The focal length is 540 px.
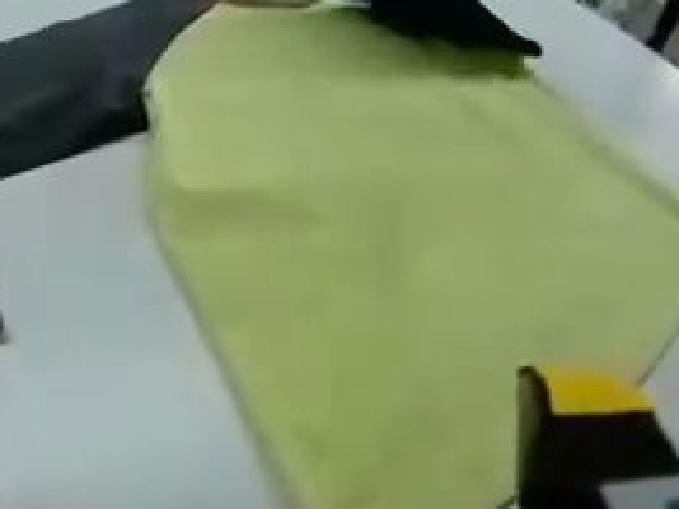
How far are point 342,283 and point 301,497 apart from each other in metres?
0.095

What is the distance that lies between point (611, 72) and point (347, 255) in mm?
471

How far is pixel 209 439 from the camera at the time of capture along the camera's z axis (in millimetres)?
167

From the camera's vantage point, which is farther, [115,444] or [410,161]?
[410,161]

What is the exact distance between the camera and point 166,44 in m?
0.326

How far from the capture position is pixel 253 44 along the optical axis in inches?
13.90

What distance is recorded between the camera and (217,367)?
186 millimetres

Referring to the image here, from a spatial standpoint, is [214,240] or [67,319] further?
[214,240]

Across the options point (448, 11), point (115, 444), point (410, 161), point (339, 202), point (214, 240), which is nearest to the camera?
point (115, 444)

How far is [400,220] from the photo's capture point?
0.870 feet

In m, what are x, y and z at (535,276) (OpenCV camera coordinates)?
(0.100, 0.014, 0.261)

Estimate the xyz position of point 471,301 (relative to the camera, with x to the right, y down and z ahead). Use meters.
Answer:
(0.060, 0.023, 0.239)

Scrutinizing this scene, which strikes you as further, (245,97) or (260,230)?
(245,97)

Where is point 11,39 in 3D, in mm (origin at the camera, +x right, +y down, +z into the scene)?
(-220, -141, 292)

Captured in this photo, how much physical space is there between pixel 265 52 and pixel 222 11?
0.073 m

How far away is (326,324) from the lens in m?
0.210

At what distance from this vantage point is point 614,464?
8.0 centimetres

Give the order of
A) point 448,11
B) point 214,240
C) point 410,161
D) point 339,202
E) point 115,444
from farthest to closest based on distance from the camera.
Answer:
point 448,11 > point 410,161 > point 339,202 > point 214,240 > point 115,444

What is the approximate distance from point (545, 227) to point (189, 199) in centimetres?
19.4

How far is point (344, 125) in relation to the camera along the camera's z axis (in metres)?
0.309

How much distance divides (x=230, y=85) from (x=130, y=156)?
0.294 ft

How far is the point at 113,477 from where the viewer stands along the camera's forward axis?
14.7 centimetres

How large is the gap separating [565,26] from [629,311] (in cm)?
49.6
